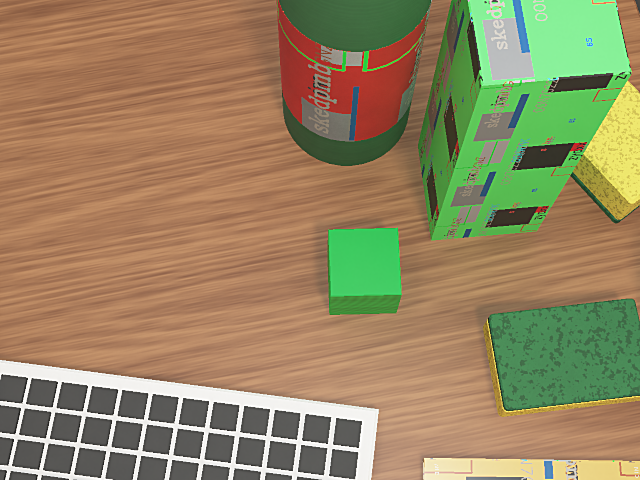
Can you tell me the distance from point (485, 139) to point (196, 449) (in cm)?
25.6

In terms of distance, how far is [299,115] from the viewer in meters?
0.666

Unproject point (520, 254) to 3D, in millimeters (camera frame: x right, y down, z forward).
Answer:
(133, 10, 689)

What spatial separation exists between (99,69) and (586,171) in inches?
13.52

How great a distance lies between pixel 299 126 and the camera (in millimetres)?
683

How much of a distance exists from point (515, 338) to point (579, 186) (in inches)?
5.07

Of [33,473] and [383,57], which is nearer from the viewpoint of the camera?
[383,57]

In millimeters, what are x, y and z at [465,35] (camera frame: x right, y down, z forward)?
(72, -101, 513)

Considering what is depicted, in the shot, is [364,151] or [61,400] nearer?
[61,400]

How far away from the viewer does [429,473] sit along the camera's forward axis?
2.074 feet

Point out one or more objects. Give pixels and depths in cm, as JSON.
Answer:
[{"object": "box", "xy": [515, 109], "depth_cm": 51.3}, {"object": "block", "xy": [363, 271], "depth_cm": 63.9}]

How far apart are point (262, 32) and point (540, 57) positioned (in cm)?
29.9

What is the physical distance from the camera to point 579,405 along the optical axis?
644mm

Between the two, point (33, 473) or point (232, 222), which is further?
point (232, 222)

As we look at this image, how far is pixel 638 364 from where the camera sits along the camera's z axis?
0.638 metres

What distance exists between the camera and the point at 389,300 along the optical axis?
2.118 ft

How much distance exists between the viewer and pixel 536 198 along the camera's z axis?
63.4 centimetres

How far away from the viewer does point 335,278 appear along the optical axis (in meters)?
0.637
